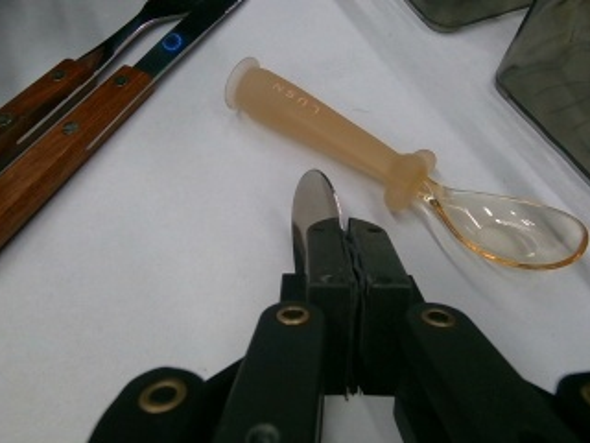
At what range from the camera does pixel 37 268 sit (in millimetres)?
130

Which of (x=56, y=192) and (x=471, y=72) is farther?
(x=471, y=72)

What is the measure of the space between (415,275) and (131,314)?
8.9 cm

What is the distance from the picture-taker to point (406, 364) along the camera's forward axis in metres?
0.070

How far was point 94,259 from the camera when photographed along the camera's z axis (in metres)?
0.131

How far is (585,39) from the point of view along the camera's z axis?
0.124 metres

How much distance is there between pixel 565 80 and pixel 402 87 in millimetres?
58

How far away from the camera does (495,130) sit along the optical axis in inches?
6.11

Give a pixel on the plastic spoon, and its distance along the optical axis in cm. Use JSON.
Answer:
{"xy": [391, 161], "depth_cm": 13.6}

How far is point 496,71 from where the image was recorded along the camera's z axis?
0.538 ft

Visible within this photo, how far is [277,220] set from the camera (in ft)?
0.450

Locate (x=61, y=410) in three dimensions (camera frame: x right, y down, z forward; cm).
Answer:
(-6.3, 5.2, 10.9)

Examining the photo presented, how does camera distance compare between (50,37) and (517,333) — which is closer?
(517,333)

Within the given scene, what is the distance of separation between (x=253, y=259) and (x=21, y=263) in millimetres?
75

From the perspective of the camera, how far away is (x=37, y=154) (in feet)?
0.452

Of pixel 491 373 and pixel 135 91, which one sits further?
pixel 135 91

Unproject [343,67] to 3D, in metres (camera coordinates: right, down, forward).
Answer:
(0.021, -0.067, 0.173)

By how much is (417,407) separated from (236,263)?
3.05 inches
